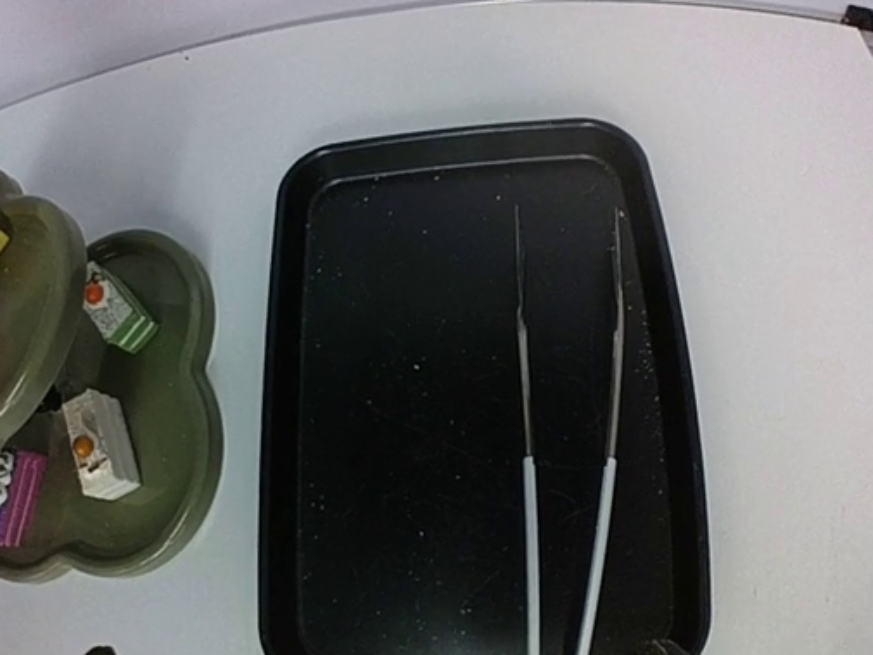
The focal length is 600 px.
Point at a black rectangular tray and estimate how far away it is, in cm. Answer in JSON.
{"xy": [391, 514], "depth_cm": 33.0}
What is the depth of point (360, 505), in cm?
33.5
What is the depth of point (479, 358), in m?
0.34
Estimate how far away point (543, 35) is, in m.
0.40
